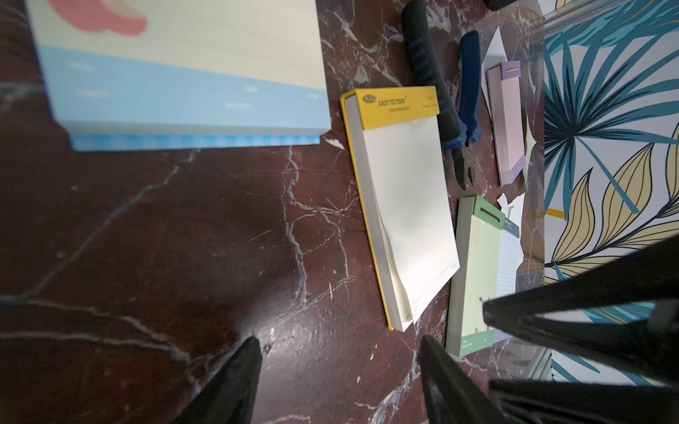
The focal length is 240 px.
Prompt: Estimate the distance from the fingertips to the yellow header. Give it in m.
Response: 0.123

